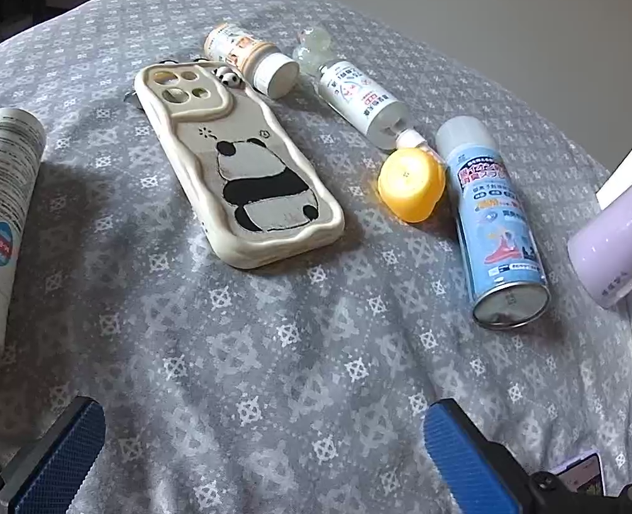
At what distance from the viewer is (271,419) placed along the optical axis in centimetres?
14.9

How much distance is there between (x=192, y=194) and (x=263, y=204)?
38 mm

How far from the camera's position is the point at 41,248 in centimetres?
15.6

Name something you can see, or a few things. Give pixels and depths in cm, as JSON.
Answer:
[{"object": "yellow cap", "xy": [411, 182], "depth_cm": 23.9}, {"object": "panda phone case", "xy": [241, 167], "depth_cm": 20.8}, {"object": "grey patterned cloth", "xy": [254, 349], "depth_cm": 16.4}, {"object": "blue aerosol can", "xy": [499, 223], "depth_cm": 21.7}]

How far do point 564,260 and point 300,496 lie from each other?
302 millimetres

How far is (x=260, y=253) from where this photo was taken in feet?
0.602

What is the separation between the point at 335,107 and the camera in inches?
11.85

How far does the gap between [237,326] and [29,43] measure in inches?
15.51

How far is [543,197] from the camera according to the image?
351mm

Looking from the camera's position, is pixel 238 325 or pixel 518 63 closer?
pixel 238 325

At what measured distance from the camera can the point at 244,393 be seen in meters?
0.152

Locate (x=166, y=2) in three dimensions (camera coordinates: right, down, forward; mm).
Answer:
(-182, -345, 405)

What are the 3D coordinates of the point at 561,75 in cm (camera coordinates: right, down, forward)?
(74.4, -53.9, 88.3)

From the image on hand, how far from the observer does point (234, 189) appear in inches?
7.78

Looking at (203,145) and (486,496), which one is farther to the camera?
(203,145)

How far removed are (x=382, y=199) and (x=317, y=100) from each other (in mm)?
117

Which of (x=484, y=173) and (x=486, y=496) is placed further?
(x=484, y=173)

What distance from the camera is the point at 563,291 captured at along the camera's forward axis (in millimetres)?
274
